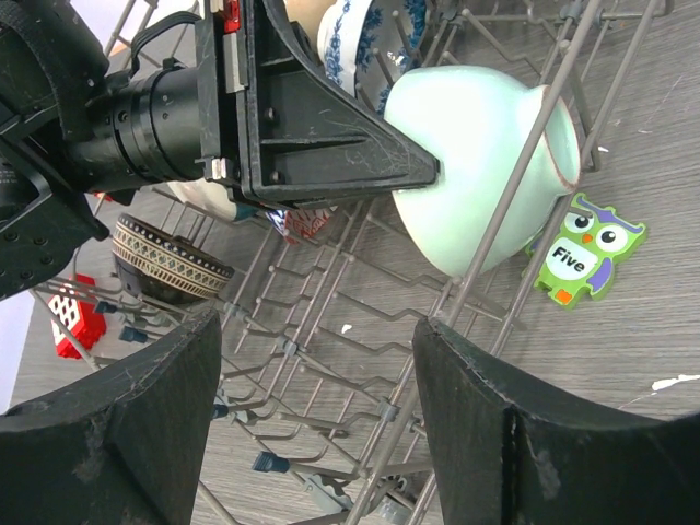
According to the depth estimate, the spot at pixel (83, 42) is 21.5 cm from the camera.
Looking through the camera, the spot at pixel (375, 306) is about 40.2 cm away.
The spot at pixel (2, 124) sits 21.1 cm from the camera.
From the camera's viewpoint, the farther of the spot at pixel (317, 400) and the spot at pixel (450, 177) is the spot at pixel (317, 400).
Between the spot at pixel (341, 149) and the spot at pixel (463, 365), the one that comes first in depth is the spot at pixel (463, 365).
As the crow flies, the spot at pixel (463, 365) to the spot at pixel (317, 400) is 32.4 cm.
